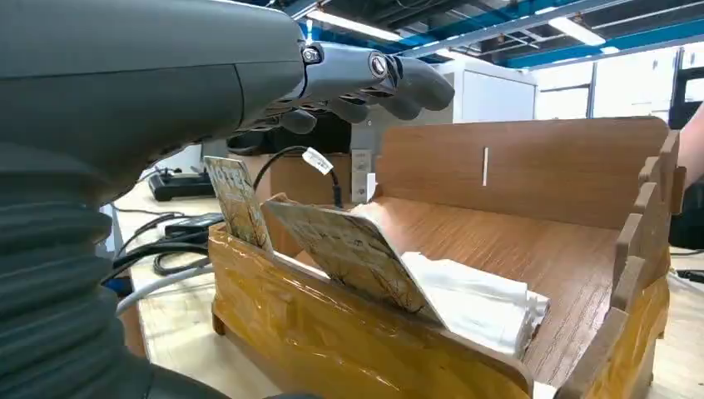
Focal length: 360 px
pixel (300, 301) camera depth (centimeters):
15.9
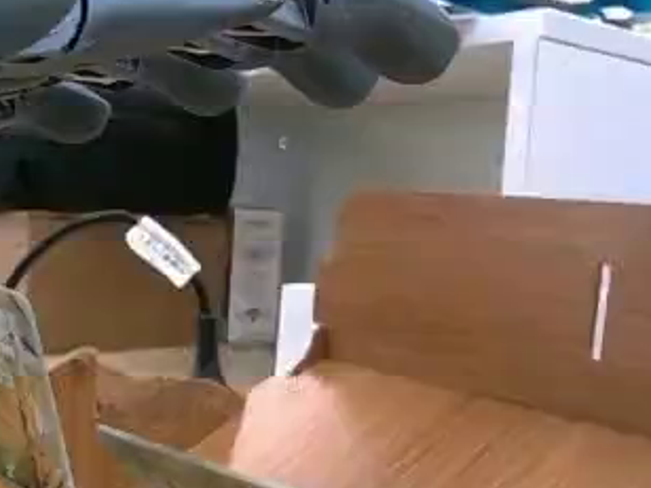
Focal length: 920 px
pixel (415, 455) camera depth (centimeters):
26.5
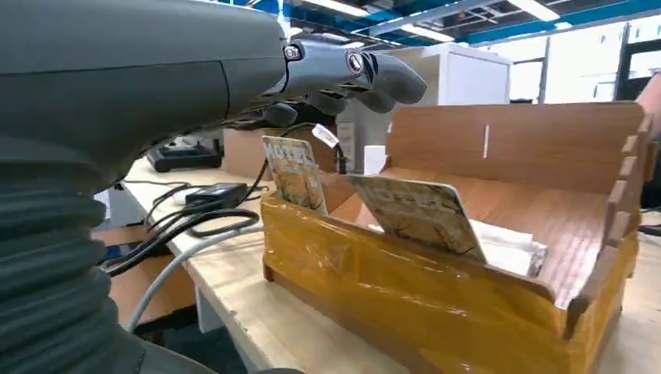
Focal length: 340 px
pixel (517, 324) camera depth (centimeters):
13.9
